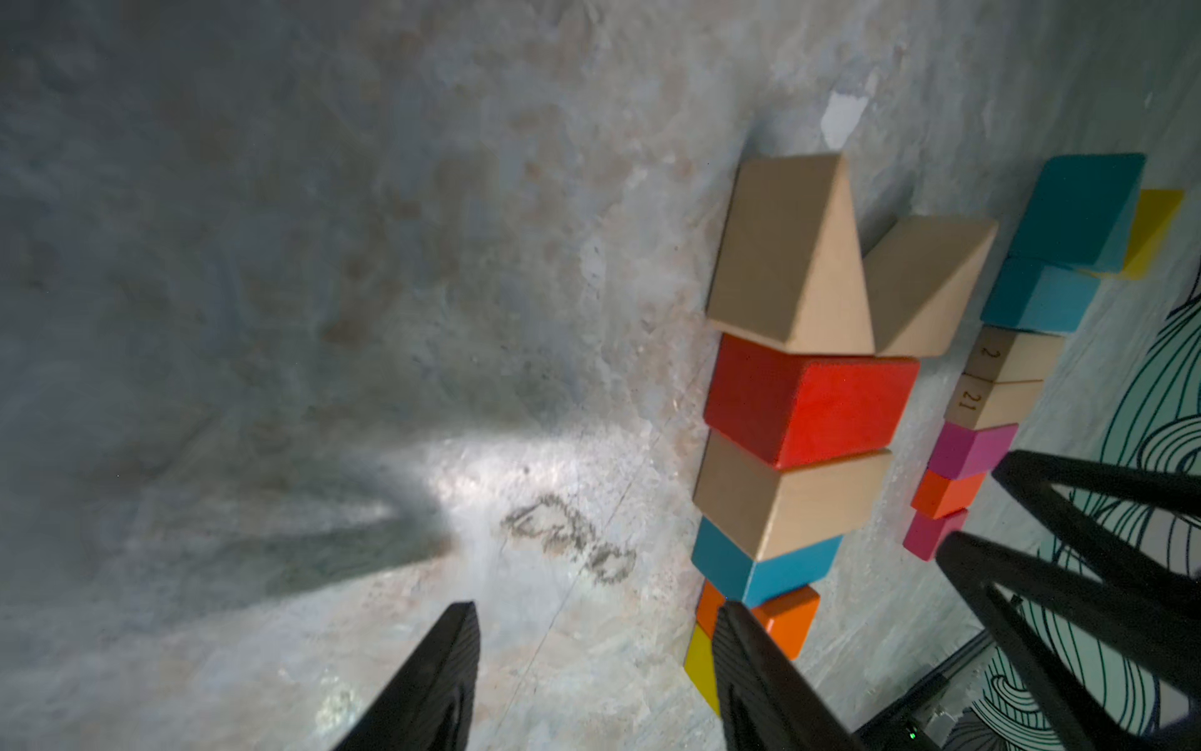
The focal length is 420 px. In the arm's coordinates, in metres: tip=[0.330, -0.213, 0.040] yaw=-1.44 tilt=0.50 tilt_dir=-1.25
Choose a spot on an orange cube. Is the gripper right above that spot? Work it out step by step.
Orange cube: at (785, 614)
Spot straight below the gripper: (542, 535)
Offset right in the picture ≈ 0.077 m
Offset up in the picture ≈ -0.042 m
Picture right, in the arm's axes = (cos(yaw), sin(yaw)) = (cos(-1.44), sin(-1.44)) = (0.130, -0.991)
Picture up, in the arm's axes = (-sin(yaw), cos(yaw)) = (0.991, 0.130)
Move = offset right × picture right + offset up × picture up = 0.077 × (0.130, -0.991) + (-0.042) × (0.991, 0.130) = (-0.032, -0.082) m
Target = tip + move = (0.330, -0.213) + (-0.032, -0.082) = (0.298, -0.295) m
Length of the move = √((-0.032)² + (-0.082)²) = 0.088 m
Lined up (within 0.02 m)? 0.088 ≥ 0.02, so no
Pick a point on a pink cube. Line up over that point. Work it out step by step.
Pink cube: at (969, 452)
Spot straight below the gripper: (542, 535)
Offset right in the picture ≈ 0.238 m
Offset up in the picture ≈ -0.034 m, ignoring height (the point only appears above the landing spot because of the viewpoint)
Picture right, in the arm's axes = (cos(yaw), sin(yaw)) = (cos(-1.44), sin(-1.44)) = (0.130, -0.991)
Picture up, in the arm's axes = (-sin(yaw), cos(yaw)) = (0.991, 0.130)
Move = offset right × picture right + offset up × picture up = 0.238 × (0.130, -0.991) + (-0.034) × (0.991, 0.130) = (-0.003, -0.240) m
Target = tip + move = (0.330, -0.213) + (-0.003, -0.240) = (0.327, -0.453) m
Length of the move = √((-0.003)² + (-0.240)²) = 0.240 m
Already lined up (within 0.02 m)? 0.240 ≥ 0.02, so no
